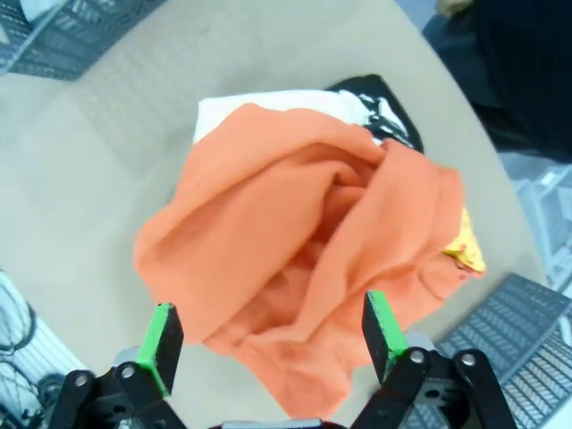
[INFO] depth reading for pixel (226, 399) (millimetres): 385
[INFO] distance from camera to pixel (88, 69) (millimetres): 283
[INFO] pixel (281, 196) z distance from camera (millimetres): 176
